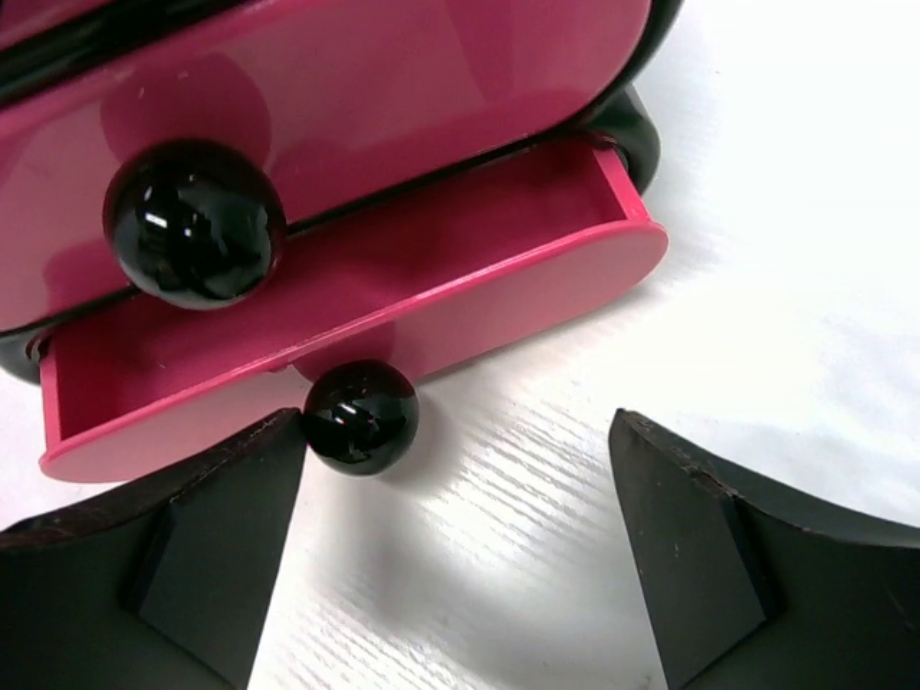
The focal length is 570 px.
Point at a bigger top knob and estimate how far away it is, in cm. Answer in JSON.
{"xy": [196, 229], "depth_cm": 9.8}
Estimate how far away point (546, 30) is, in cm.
10.5
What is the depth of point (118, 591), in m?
0.070
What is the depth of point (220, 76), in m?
0.094
